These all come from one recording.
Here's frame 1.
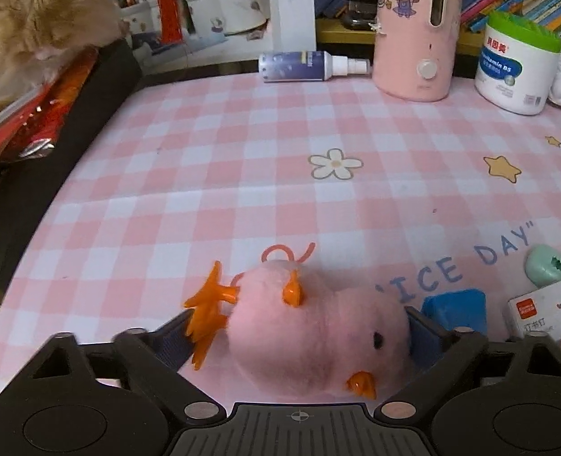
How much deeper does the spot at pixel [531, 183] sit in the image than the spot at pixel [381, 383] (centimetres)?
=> 10.1
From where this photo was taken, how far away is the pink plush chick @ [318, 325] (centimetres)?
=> 11.4
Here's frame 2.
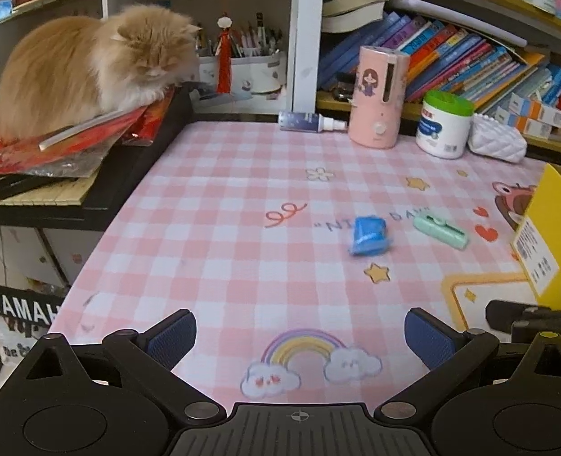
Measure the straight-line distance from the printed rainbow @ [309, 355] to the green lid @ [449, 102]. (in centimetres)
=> 46.8
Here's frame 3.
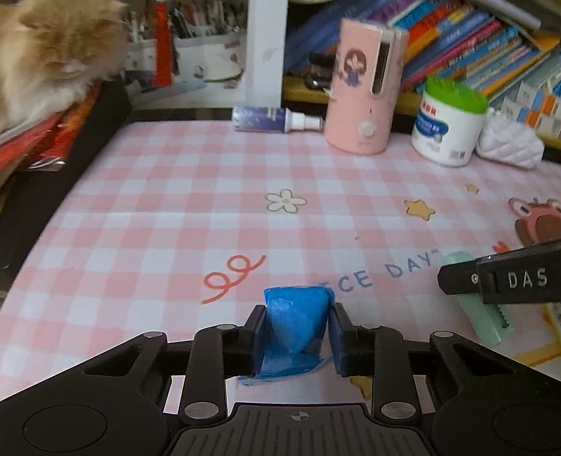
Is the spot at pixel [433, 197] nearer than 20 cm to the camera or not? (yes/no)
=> No
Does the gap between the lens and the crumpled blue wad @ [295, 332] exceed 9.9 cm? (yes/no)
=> Yes
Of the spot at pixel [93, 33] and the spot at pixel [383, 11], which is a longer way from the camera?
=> spot at pixel [383, 11]
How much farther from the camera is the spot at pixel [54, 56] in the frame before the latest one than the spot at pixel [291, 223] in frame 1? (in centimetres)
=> 18.9
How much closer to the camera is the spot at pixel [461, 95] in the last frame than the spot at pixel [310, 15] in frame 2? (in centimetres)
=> 10.4
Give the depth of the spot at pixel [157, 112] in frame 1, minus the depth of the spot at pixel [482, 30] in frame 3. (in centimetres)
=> -9.7
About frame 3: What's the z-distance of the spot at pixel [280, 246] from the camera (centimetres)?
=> 28.6
